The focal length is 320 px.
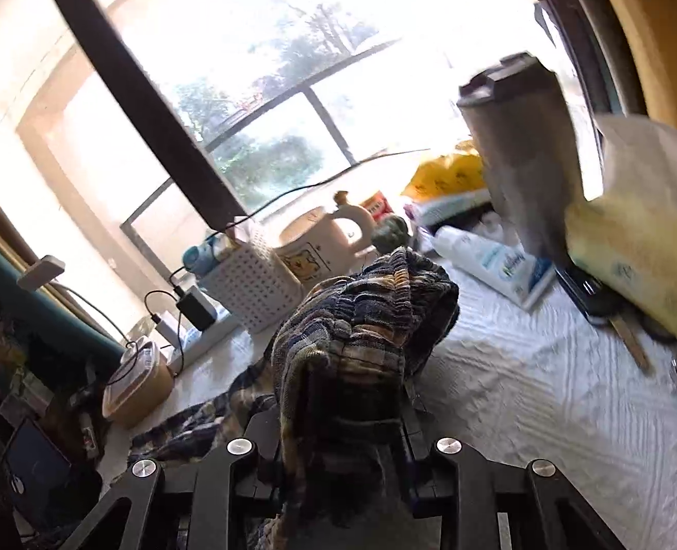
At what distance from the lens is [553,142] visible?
0.563 ft

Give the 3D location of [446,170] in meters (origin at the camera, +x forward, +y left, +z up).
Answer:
(0.344, -0.125, 0.124)

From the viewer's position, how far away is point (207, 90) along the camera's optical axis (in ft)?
5.119

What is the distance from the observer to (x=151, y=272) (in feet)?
6.409

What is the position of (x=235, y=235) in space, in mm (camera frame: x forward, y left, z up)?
(393, 131, 52)

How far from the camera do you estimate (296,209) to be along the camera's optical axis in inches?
75.09

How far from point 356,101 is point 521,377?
1.892 meters

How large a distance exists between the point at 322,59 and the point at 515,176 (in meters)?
1.831

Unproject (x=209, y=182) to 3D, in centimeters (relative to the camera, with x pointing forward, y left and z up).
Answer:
(48.2, 21.3, 15.6)

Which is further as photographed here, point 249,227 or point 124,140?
point 124,140

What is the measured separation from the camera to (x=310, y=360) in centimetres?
9.1

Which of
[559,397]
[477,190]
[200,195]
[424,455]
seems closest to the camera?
[424,455]

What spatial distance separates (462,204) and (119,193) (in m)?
2.198

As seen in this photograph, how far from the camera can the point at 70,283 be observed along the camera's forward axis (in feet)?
4.580

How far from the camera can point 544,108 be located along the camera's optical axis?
0.519 feet

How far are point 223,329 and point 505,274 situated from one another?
427mm

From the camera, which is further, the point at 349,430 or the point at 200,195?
the point at 200,195

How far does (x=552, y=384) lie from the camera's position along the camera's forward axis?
6.41 inches

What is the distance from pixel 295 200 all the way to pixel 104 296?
138.5 cm

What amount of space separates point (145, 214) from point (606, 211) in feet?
7.478

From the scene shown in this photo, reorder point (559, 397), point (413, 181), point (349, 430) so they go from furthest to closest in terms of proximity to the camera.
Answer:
1. point (413, 181)
2. point (559, 397)
3. point (349, 430)

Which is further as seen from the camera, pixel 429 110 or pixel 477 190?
pixel 429 110

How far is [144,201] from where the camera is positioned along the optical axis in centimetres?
180.6
